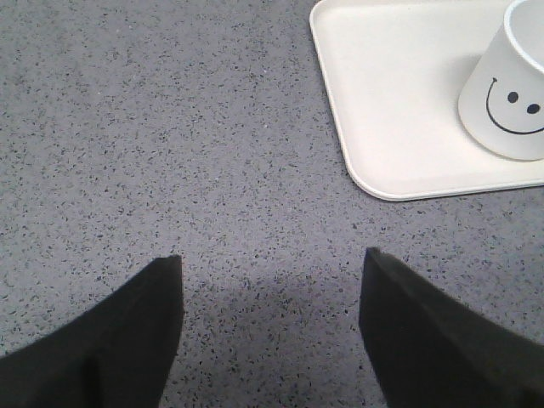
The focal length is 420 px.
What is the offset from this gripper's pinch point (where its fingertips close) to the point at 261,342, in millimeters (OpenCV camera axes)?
(-7, 63, 142)

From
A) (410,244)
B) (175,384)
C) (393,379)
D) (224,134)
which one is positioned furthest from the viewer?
(224,134)

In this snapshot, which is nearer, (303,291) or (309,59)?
(303,291)

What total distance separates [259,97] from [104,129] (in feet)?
0.412

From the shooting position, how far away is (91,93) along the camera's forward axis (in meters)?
0.341

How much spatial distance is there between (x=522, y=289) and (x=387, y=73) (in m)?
0.200

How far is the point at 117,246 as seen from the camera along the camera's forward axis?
0.925 ft

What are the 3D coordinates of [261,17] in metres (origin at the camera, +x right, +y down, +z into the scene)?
(-0.011, -0.159, 0.395)

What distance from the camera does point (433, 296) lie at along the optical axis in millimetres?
87

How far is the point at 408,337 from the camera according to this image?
0.282 ft

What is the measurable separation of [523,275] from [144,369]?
0.930ft

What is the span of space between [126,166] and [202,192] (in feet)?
0.200

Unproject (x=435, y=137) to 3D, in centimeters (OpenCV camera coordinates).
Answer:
(13.1, -4.0, 33.9)

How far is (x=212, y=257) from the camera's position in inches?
11.11

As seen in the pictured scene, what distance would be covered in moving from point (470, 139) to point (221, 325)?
24.1 cm

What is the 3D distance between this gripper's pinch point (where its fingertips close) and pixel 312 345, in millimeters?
159

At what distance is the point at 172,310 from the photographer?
104 mm

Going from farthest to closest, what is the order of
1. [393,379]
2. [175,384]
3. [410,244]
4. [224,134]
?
[224,134]
[410,244]
[175,384]
[393,379]

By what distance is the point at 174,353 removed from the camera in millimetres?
109

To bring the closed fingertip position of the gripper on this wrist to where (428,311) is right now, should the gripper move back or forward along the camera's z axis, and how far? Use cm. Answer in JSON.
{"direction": "back", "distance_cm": 3.6}

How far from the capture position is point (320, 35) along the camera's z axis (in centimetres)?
38.6

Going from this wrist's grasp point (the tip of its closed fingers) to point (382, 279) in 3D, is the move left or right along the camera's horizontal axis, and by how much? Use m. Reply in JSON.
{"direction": "right", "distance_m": 0.026}

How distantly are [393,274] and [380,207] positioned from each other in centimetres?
21.6

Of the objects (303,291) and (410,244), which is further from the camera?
(410,244)

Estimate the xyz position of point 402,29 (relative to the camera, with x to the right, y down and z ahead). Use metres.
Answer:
(0.121, -0.148, 0.395)

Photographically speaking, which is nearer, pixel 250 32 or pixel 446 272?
pixel 446 272

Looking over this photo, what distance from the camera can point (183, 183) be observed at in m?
0.308
